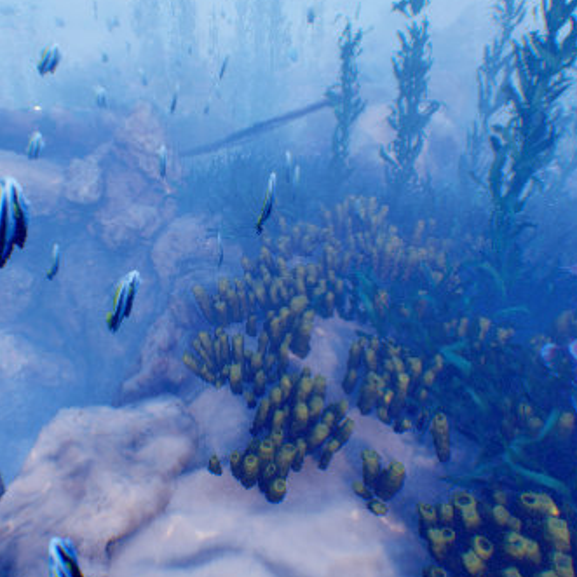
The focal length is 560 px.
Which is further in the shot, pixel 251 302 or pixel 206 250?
pixel 206 250

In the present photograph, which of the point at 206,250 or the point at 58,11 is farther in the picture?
the point at 58,11

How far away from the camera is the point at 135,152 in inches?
520

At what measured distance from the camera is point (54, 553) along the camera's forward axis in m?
3.08

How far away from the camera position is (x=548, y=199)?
13120 mm

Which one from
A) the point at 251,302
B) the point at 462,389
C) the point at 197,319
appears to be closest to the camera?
the point at 462,389

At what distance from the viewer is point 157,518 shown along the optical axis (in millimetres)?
5573

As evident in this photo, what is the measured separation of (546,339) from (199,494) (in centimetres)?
488

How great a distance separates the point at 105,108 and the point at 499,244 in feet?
36.4

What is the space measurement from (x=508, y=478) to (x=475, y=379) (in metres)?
1.02

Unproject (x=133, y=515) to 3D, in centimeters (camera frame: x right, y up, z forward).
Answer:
(-155, -219, 549)

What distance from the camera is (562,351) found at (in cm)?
728

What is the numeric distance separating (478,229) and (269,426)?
6.82m

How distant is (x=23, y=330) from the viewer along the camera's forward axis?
46.9 feet

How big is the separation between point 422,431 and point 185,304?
4.54 meters

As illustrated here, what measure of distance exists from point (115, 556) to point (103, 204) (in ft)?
30.2

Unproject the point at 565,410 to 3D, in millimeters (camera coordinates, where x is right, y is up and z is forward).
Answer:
(2754, -1197, 6309)

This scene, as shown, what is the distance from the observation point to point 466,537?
5.38 metres

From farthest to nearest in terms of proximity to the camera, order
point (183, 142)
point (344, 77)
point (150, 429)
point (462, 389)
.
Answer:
point (183, 142) > point (344, 77) > point (462, 389) > point (150, 429)

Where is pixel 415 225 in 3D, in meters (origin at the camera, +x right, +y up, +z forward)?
(2.08, 1.12, 9.83)

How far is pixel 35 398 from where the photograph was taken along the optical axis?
15.4 m

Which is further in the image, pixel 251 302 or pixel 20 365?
pixel 20 365

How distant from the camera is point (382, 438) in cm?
664
